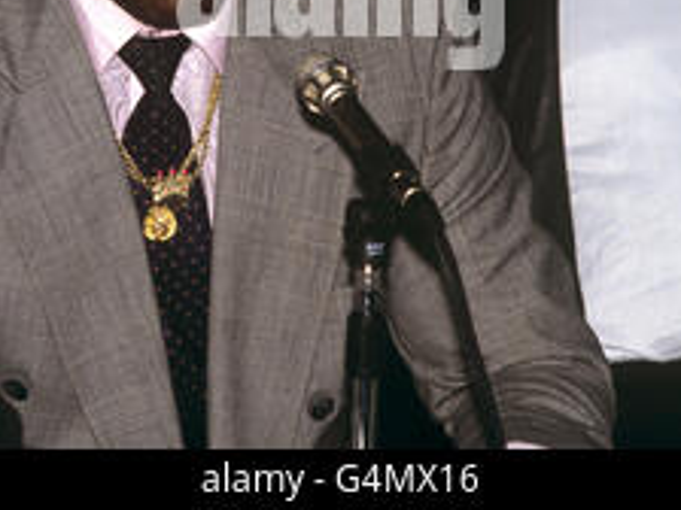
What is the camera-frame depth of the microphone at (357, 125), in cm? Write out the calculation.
Edges: (313, 62), (407, 207)
Actual size across the line of sight ≈ 9.9 cm
Apparent size = √((407 − 313)² + (207 − 62)²) = 173 px
Focal length ≈ 4110 px
Depth = focal length × actual size / apparent size = 4110 × 9.9 / 173 = 235.2 cm
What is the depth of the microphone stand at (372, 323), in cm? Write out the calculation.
Edges: (370, 200), (367, 448)
Actual size across the line of sight ≈ 14.5 cm
Apparent size = √((370 − 367)² + (448 − 200)²) = 248 px
Depth = focal length × actual size / apparent size = 4110 × 14.5 / 248 = 240.3 cm
